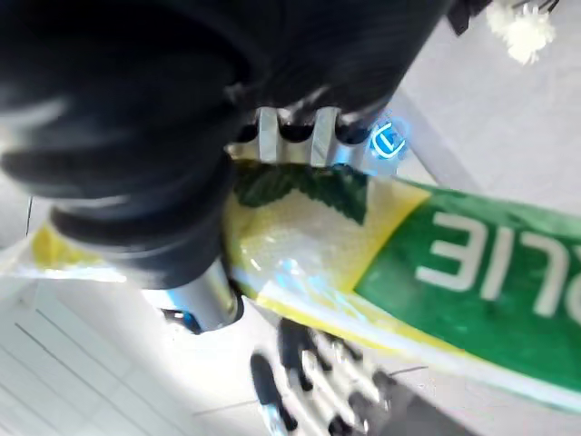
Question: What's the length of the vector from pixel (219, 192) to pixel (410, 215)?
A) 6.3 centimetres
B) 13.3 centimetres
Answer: A) 6.3 centimetres

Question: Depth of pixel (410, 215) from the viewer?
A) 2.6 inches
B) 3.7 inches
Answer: B) 3.7 inches

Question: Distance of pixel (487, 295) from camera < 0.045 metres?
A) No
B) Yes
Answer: A) No

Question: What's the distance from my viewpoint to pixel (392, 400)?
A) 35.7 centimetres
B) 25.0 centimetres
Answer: B) 25.0 centimetres

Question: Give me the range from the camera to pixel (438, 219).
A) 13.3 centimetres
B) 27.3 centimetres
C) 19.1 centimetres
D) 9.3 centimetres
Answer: D) 9.3 centimetres

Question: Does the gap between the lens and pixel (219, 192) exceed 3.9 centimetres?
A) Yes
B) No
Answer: A) Yes

